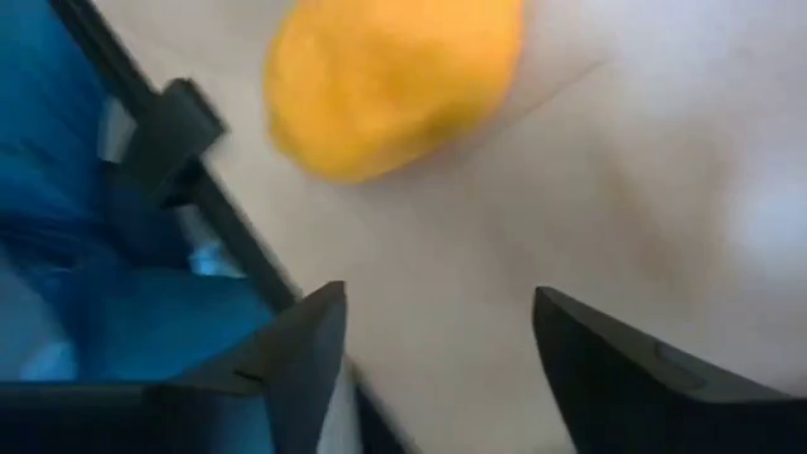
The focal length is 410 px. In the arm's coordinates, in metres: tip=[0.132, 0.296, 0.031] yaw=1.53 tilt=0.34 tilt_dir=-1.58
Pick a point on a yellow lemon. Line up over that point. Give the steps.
Yellow lemon: pixel (391, 69)
Where the gripper would land: (471, 249)
Gap right in the picture ≈ -0.012 m
Gap up in the picture ≈ 0.058 m
Picture right, in the arm's axes = (cos(yaw), sin(yaw)) = (cos(1.53), sin(1.53)) = (0.041, 0.999)
Picture up, in the arm's axes = (-sin(yaw), cos(yaw)) = (-0.999, 0.041)
Move = gap right × picture right + gap up × picture up = -0.012 × (0.041, 0.999) + 0.058 × (-0.999, 0.041) = (-0.058, -0.010) m
New position = tip + move = (0.132, 0.296) + (-0.058, -0.010) = (0.074, 0.286) m
Distance to move = √((-0.058)² + (-0.010)²) = 0.059 m
Lined up before the move (within 0.02 m)? 0.059 ≥ 0.02, so no
